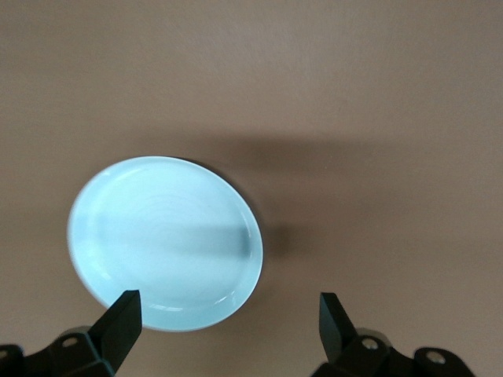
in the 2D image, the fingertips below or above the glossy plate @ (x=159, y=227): Below
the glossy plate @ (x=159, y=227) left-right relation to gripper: Left
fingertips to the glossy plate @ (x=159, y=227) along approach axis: 5.1 in
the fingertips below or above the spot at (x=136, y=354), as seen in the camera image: Above
